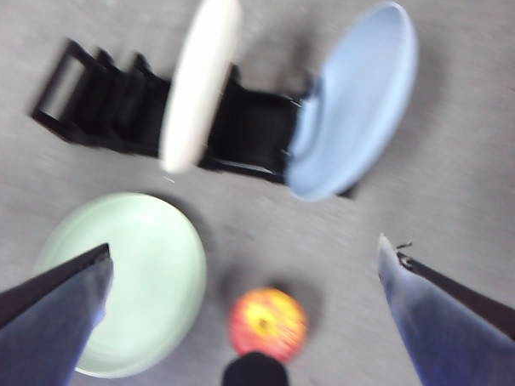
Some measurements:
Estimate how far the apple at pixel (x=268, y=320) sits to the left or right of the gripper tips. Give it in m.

right: 0.018 metres

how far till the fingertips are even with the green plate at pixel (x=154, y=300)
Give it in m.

0.238 metres

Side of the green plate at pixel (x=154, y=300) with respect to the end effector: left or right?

left

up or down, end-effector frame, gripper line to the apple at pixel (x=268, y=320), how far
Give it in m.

down: 0.174 metres

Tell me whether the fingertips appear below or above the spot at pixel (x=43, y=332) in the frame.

above

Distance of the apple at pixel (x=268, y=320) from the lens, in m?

0.352 metres

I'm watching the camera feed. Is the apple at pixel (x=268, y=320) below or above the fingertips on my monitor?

below

